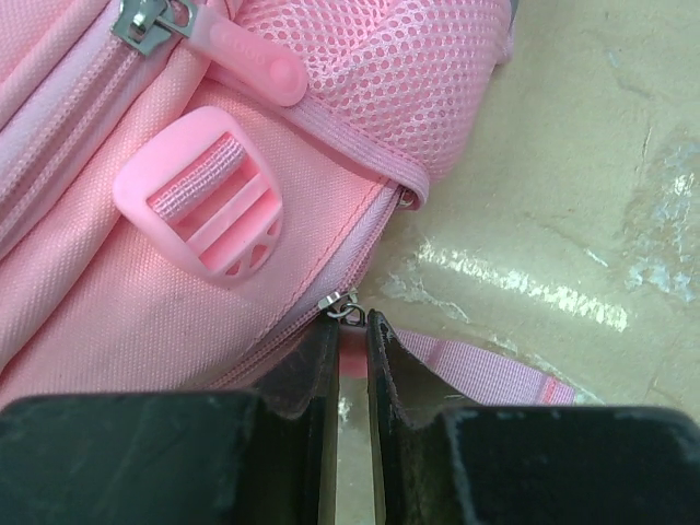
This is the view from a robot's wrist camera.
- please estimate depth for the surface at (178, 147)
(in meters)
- It's about 0.093m away.
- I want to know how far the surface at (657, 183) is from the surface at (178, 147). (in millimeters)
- ~210mm
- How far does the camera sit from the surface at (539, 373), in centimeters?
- Depth: 18.8cm.
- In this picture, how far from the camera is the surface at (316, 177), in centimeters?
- It's about 12.0cm away.
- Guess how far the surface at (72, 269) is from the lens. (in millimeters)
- 92mm, roughly.
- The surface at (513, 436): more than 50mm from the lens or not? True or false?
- false
